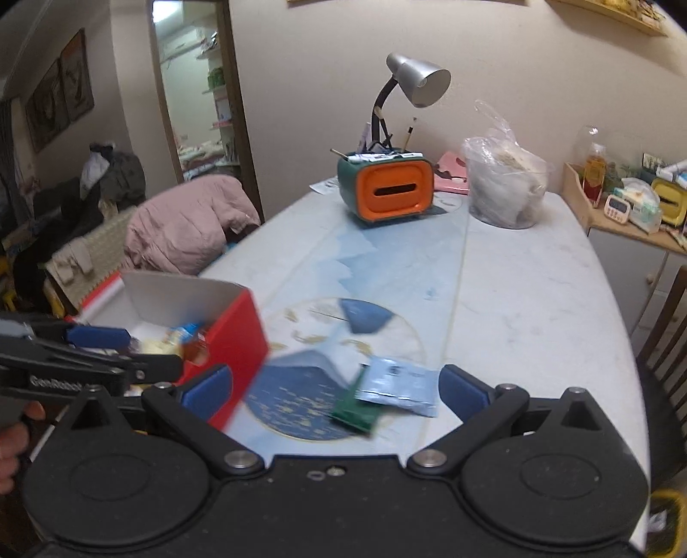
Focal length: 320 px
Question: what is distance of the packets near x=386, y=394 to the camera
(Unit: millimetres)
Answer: 321 mm.

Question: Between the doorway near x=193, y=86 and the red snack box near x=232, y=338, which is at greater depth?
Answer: The doorway.

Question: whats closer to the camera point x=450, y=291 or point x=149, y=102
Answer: Point x=450, y=291.

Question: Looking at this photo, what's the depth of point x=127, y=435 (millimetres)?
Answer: 55 mm.

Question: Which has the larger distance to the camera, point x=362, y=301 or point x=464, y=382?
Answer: Point x=362, y=301.

